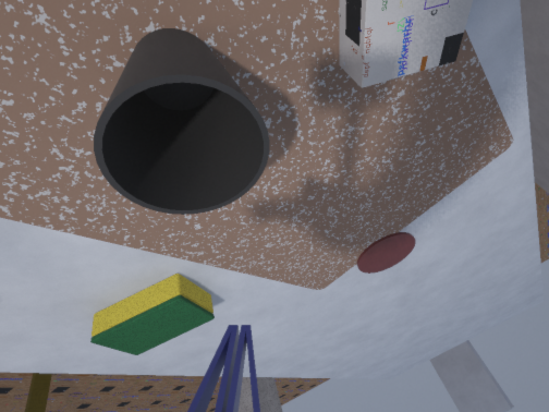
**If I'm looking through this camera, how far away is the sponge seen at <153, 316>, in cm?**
34.5 cm.

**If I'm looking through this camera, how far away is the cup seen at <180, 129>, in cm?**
21.0 cm.

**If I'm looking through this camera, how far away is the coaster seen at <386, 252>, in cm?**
45.3 cm.

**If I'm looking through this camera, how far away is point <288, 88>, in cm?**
23.5 cm.

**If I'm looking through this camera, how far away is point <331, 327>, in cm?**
63.0 cm.

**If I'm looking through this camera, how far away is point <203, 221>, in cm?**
31.1 cm.

